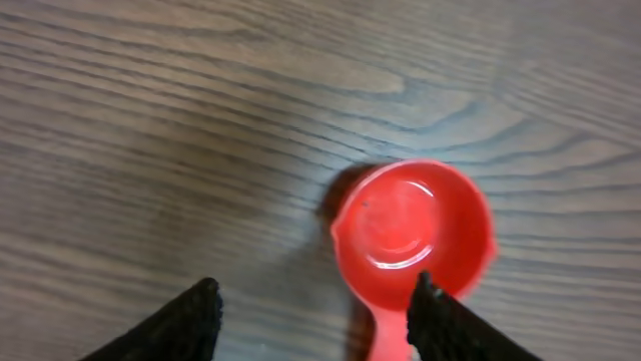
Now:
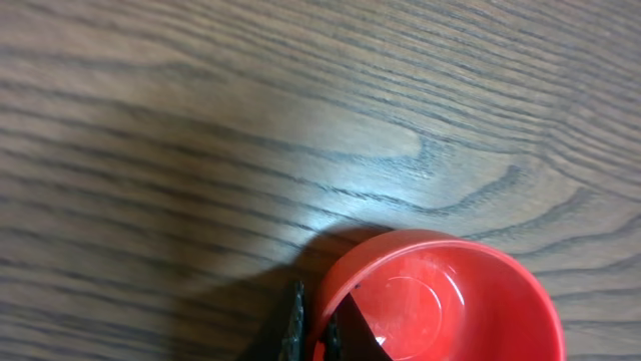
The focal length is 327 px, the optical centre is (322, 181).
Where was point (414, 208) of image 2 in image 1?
[399, 128]
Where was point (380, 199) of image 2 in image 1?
[375, 121]
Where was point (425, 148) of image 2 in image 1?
[407, 87]
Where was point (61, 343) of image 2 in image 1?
[175, 203]
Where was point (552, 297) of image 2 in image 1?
[499, 193]
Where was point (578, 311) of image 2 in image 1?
[518, 204]
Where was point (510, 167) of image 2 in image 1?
[469, 102]
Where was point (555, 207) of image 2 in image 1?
[504, 130]
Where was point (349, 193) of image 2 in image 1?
[354, 116]
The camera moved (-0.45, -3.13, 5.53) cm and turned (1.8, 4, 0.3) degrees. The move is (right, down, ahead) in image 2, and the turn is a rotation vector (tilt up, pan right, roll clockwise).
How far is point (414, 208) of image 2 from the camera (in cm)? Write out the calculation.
In image 1: (399, 128)
Lens distortion: small
Corrected for the turn = (399, 128) rotated by (-1.8, -4, -0.3) degrees = (375, 139)
Disparity in y = 139 − 208 = -69 px
Pixels from centre = 139 − 181 = -42 px
Depth = (focal length × move down − pixels from centre × move ahead) / disparity = (327 × (-3.13) − (-42) × 5.53) / (-69) = (-1023.51 − (-232.26)) / (-69) = -791.25 / (-69) = 11.5 cm
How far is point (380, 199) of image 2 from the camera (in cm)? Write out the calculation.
In image 1: (375, 121)
Lens distortion: small
Corrected for the turn = (375, 121) rotated by (-1.8, -4, -0.3) degrees = (351, 132)
Disparity in y = 132 − 199 = -67 px
Pixels from centre = 132 − 181 = -49 px
Depth = (focal length × move down − pixels from centre × move ahead) / disparity = (327 × (-3.13) − (-49) × 5.53) / (-67) = (-1023.51 − (-270.97)) / (-67) = -752.54 / (-67) = 11.2 cm
